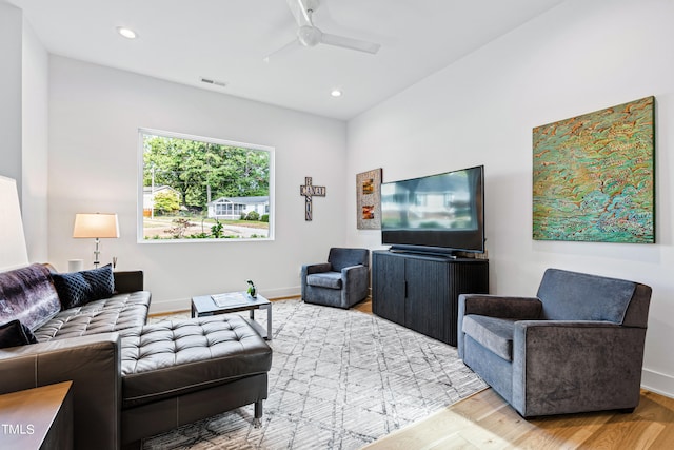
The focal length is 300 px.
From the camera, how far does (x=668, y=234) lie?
2004 mm

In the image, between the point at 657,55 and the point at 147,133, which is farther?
the point at 147,133

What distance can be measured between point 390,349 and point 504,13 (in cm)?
317

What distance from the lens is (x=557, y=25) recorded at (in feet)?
8.48

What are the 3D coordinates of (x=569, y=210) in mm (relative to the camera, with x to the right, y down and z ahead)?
(1883, -120, 2463)

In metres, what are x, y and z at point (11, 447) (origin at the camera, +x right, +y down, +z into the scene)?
(-0.92, 0.63, 0.86)

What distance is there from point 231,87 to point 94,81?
5.02 ft

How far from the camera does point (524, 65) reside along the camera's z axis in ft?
9.27

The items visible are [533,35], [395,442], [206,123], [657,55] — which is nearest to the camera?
[395,442]

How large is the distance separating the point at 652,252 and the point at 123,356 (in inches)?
131

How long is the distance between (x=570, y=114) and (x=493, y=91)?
2.68 ft

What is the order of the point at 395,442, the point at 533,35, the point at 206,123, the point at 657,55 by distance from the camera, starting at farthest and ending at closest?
the point at 206,123 → the point at 533,35 → the point at 657,55 → the point at 395,442

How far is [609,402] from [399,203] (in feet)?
8.28

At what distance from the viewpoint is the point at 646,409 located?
187 centimetres

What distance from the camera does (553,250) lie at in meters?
2.60

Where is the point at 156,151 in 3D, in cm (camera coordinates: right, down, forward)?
(-240, -98, 403)

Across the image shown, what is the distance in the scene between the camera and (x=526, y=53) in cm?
281

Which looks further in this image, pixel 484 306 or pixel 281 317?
pixel 281 317

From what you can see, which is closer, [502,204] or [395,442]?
[395,442]

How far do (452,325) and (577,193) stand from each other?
1512mm

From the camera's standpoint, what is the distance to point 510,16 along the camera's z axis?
2.72 meters

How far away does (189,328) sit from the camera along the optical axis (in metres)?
2.06

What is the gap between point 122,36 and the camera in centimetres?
302
